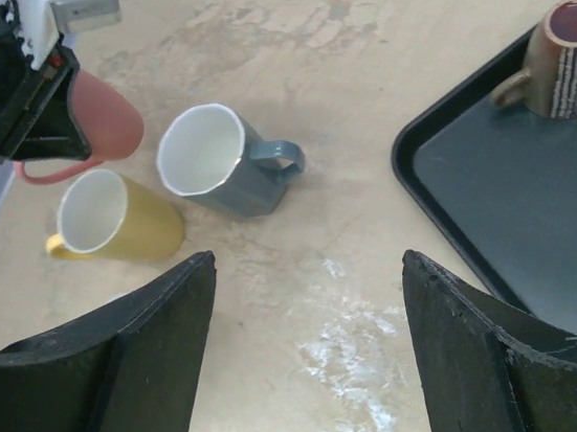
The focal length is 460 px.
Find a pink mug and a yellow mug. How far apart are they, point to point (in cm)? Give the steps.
Pink mug: pixel (106, 113), depth ≈ 41.3 cm
Yellow mug: pixel (127, 218), depth ≈ 39.8 cm
Offset in the image plane ≈ 9.8 cm
Depth offset = 41.3 − 39.8 = 1.5 cm
Straight-line distance = √(offset in the image plane² + depth offset²) = √(9.8² + 1.5²) = 9.9 cm
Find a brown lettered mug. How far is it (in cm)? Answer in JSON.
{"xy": [558, 85], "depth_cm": 34.2}
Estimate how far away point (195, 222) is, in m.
0.49
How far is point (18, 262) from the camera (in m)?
0.58
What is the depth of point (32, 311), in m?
0.55
